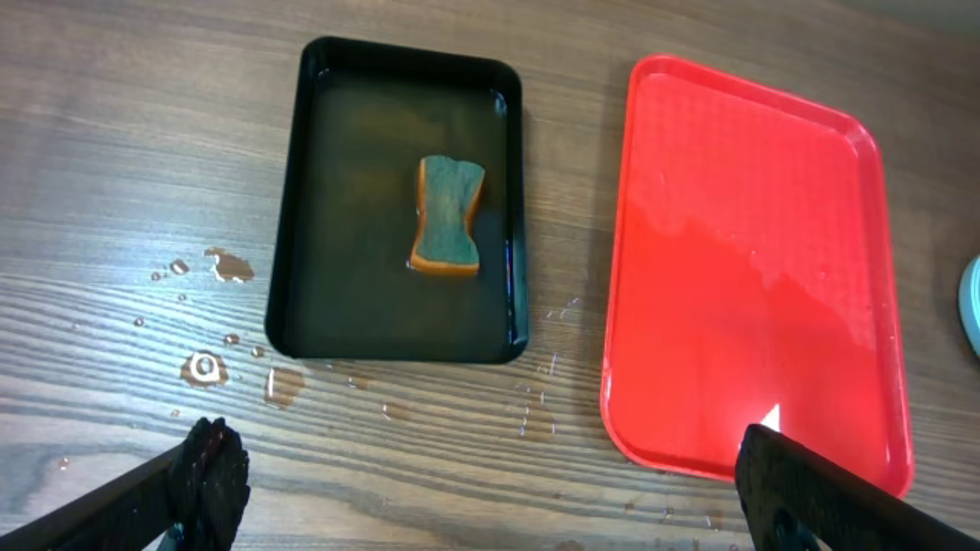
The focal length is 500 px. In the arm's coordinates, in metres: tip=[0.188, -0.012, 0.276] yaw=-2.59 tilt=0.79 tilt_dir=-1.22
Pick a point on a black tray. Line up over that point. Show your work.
Black tray: at (395, 104)
Where the gripper would land: (410, 439)
Offset right in the picture ≈ -0.029 m
Offset up in the picture ≈ 0.281 m
Picture right, in the arm's axes = (cos(yaw), sin(yaw)) = (cos(-2.59), sin(-2.59)) = (-0.852, -0.524)
Picture up, in the arm's axes = (-sin(yaw), cos(yaw)) = (0.524, -0.852)
Move = offset right × picture right + offset up × picture up = -0.029 × (-0.852, -0.524) + 0.281 × (0.524, -0.852) = (0.172, -0.224) m
Goal = tip + move = (0.188, -0.012) + (0.172, -0.224) = (0.360, -0.236) m
Distance to move = √(0.172² + (-0.224)²) = 0.282 m
Lined up before the move (within 0.02 m)? 0.282 ≥ 0.02, so no
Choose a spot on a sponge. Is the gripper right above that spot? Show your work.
Sponge: at (450, 178)
Where the gripper would land: (410, 439)
Offset right in the picture ≈ 0.019 m
Offset up in the picture ≈ 0.199 m
Picture right, in the arm's axes = (cos(yaw), sin(yaw)) = (cos(-2.59), sin(-2.59)) = (-0.852, -0.524)
Picture up, in the arm's axes = (-sin(yaw), cos(yaw)) = (0.524, -0.852)
Move = offset right × picture right + offset up × picture up = 0.019 × (-0.852, -0.524) + 0.199 × (0.524, -0.852) = (0.088, -0.180) m
Goal = tip + move = (0.188, -0.012) + (0.088, -0.180) = (0.276, -0.192) m
Distance to move = √(0.088² + (-0.180)²) = 0.200 m
Lined up (within 0.02 m)? 0.200 ≥ 0.02, so no
